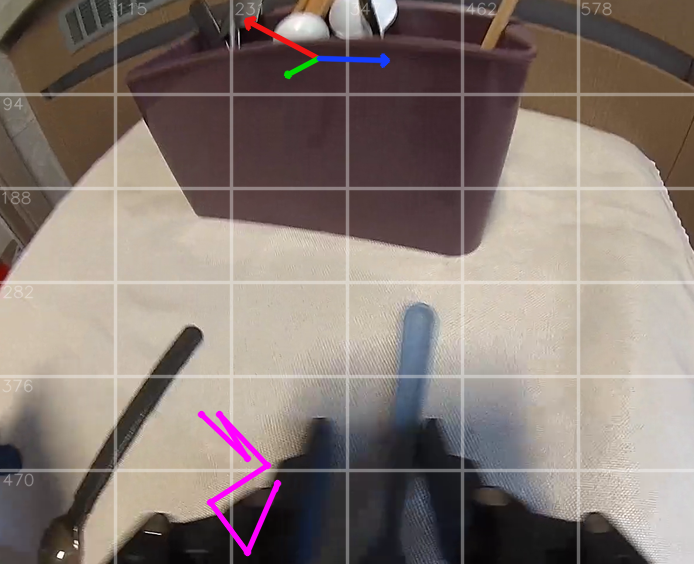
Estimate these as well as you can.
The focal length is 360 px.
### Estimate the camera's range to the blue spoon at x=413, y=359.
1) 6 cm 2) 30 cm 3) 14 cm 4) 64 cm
3

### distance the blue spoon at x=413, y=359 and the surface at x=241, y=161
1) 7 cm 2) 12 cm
2

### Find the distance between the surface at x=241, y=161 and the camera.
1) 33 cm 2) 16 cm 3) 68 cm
2

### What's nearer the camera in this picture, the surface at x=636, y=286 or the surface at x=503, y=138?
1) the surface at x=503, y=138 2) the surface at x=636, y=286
1

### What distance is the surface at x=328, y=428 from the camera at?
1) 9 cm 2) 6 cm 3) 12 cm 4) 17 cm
3

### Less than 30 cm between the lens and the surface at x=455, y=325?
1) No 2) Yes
2

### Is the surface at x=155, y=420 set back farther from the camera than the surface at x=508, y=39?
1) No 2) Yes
2

